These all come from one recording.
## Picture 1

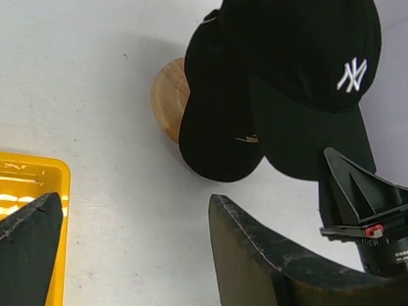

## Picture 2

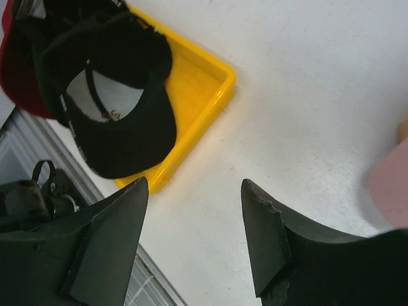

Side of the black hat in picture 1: right.
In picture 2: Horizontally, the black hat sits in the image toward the left.
